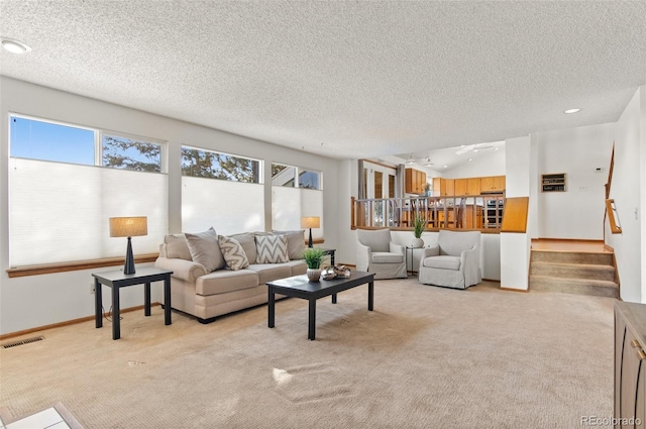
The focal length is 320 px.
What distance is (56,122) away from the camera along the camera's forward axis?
137 inches

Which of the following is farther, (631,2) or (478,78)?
(478,78)

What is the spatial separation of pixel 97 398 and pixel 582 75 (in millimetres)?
4695

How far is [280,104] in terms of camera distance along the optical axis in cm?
383

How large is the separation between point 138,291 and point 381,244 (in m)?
4.21

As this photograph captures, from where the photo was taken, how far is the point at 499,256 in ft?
18.6

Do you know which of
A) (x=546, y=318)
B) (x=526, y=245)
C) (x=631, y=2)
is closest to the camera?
(x=631, y=2)

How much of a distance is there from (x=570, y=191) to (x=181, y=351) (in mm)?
8404

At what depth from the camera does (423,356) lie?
2.63 meters

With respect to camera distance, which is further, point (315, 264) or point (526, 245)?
point (526, 245)

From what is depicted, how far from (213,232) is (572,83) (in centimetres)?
438

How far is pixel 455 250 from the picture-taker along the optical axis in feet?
18.6

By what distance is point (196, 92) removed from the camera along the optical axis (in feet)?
11.3

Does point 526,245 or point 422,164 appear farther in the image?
point 422,164

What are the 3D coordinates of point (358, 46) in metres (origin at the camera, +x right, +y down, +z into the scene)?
(0.28, -1.31, 2.52)

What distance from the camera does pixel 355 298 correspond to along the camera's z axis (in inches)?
178

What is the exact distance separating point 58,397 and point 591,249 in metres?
7.37

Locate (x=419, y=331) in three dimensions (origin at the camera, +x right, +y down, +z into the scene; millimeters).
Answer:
(959, 1165, 3211)

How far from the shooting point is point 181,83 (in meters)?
3.21

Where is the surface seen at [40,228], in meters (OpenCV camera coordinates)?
(-2.90, 0.15, 3.32)

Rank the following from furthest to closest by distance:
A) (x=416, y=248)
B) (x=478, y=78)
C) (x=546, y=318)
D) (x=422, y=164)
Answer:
(x=422, y=164) > (x=416, y=248) > (x=546, y=318) > (x=478, y=78)

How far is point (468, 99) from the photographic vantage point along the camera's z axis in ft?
12.0

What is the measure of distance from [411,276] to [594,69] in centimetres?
421
